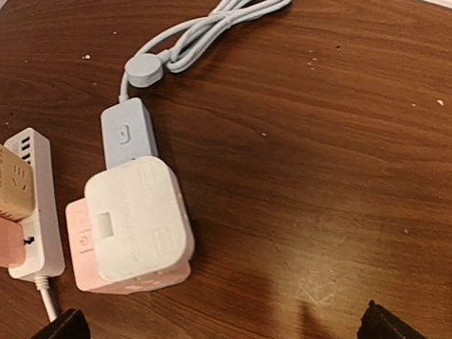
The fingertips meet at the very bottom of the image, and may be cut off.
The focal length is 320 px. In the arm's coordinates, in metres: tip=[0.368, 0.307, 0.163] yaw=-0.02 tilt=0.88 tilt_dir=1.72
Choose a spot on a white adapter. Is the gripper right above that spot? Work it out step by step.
White adapter: at (43, 261)
Where the gripper would land: (265, 315)
Error right in the image ≈ -0.186 m
Error up in the image ≈ 0.036 m
Image right, in the arm's axes = (cos(yaw), sin(yaw)) = (cos(-0.02), sin(-0.02)) = (1.000, -0.020)
Image up, in the arm's axes = (-sin(yaw), cos(yaw)) = (0.020, 1.000)
Move = error right × image right + error up × image up = -0.186 × (1.000, -0.020) + 0.036 × (0.020, 1.000) = (-0.185, 0.040) m
Target = tip + move = (0.368, 0.307) + (-0.185, 0.040) = (0.183, 0.347) m
Distance to move = √((-0.185)² + 0.040²) = 0.189 m
Lined up (within 0.02 m)? 0.189 ≥ 0.02, so no
